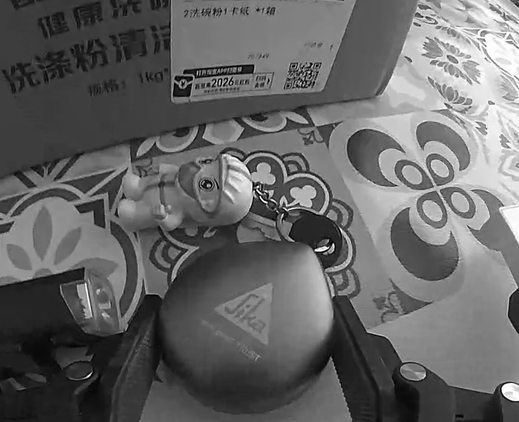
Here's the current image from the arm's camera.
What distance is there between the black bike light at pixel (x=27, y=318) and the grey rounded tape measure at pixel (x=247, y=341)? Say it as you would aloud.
seven centimetres
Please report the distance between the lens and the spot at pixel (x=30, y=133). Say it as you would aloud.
thirteen centimetres
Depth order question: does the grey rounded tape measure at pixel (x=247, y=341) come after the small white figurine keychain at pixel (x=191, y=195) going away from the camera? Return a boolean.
false
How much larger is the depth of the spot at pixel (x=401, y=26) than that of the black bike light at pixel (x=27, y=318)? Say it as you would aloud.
five centimetres
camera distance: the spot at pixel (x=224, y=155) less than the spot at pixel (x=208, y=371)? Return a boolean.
false
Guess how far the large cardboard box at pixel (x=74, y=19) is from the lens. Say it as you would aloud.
ten centimetres
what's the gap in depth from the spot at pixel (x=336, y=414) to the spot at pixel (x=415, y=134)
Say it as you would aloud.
seven centimetres
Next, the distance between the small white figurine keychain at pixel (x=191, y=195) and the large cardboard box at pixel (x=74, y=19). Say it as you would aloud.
eight centimetres
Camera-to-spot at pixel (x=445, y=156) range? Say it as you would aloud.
seventeen centimetres
